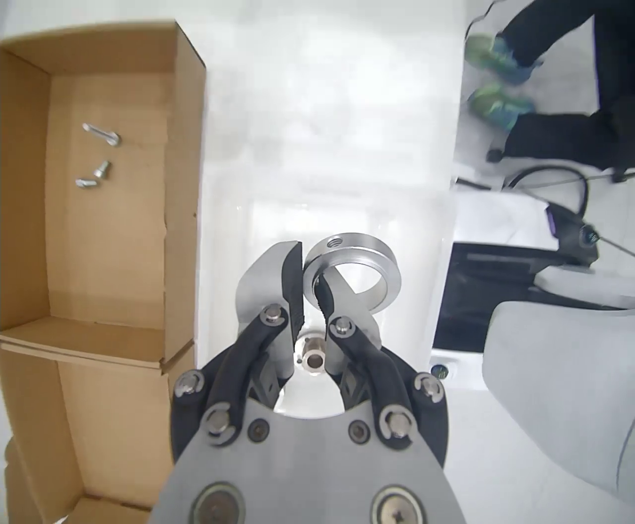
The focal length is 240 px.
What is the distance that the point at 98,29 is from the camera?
18.8 centimetres

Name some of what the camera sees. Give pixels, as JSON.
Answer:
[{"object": "metal ring", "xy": [352, 263]}]

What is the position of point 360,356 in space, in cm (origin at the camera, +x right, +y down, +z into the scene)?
(1.7, 3.0, 7.8)

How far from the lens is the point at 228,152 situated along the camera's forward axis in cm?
26.6

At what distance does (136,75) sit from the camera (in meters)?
0.252

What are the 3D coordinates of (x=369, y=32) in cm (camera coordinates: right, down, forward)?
(6.7, -26.1, 25.0)

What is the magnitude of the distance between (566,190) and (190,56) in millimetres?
1404

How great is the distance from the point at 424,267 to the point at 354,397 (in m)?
0.243

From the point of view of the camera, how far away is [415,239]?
0.280m

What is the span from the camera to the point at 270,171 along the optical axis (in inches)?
10.59

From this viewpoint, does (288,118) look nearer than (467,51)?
Yes

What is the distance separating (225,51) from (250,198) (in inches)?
6.55

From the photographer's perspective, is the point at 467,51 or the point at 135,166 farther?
the point at 467,51

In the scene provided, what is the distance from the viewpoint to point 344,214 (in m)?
0.275

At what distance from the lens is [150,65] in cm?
24.0

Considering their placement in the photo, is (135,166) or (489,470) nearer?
(135,166)

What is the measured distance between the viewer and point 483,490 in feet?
3.952

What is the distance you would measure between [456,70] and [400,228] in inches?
7.54
